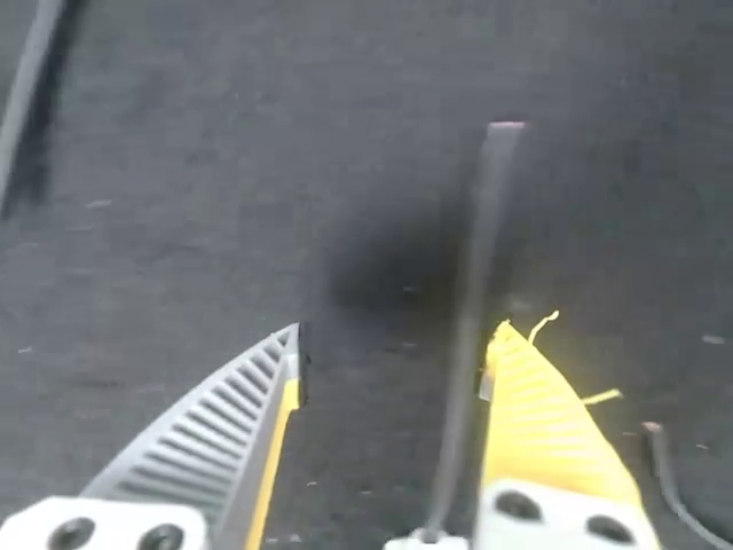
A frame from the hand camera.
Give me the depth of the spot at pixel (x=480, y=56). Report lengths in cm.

10.8 cm

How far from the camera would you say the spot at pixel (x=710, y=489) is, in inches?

6.6 in

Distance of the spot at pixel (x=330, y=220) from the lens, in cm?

12.6 cm

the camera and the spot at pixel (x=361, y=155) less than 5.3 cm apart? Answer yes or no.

no

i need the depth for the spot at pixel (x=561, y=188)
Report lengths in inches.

4.8 in

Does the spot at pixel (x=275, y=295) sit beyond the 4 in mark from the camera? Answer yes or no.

yes

